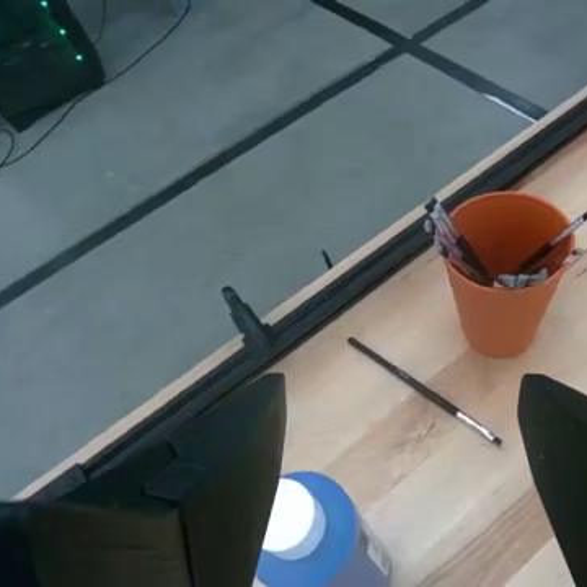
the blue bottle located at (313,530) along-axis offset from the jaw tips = 6.2 cm
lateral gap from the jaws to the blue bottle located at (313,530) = 3.0 cm left
